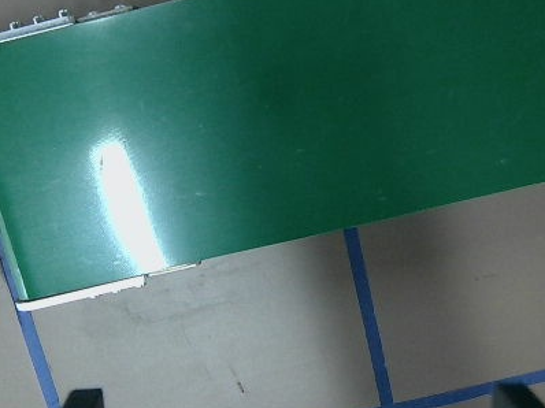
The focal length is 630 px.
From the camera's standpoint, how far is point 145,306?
1.509 feet

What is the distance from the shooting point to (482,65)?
1.196 ft

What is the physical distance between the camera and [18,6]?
0.41 m

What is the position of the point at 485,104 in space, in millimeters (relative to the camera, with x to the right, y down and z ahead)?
(123, -58, 369)

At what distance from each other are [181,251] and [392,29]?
0.583ft

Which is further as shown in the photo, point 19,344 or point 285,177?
point 19,344

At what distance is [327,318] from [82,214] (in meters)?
0.20

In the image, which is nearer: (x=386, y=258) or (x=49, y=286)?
(x=49, y=286)

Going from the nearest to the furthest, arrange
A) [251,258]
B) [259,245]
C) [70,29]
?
1. [70,29]
2. [259,245]
3. [251,258]

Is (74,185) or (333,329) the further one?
(333,329)

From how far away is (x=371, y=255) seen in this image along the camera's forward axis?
459 millimetres

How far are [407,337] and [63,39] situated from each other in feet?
1.03

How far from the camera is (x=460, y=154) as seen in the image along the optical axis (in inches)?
14.72

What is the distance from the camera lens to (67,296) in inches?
15.02

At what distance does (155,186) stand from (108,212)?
0.105ft

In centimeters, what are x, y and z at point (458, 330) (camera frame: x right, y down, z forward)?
(13.5, 9.2, 47.6)

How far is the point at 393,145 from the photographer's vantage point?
1.217 feet

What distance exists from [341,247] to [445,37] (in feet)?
0.54

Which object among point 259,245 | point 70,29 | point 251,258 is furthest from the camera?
point 251,258

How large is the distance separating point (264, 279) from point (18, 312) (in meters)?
0.18

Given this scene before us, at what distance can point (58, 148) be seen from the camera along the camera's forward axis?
0.36 m

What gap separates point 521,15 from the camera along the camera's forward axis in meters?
0.36

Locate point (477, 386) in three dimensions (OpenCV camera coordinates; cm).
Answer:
(15.2, 13.6, 48.7)
